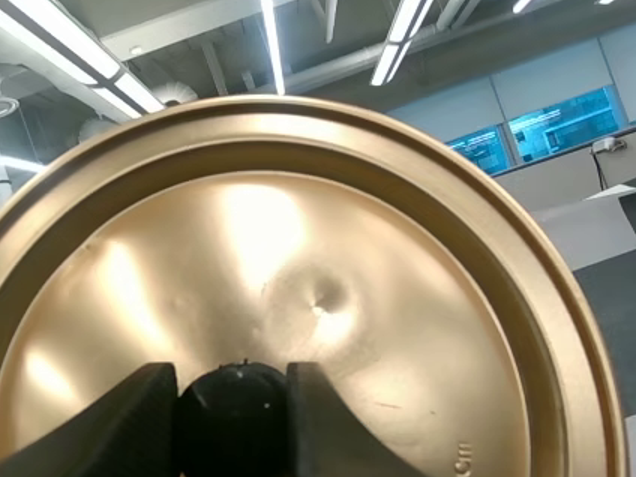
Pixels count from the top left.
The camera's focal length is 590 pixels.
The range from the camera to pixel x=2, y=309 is 14.7 cm.
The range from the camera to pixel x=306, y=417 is 9.3 cm.
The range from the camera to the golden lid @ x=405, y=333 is 14.9 cm.
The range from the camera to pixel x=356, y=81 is 562.5 cm.
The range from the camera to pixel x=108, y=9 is 388.3 cm.
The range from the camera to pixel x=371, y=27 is 521.1 cm.
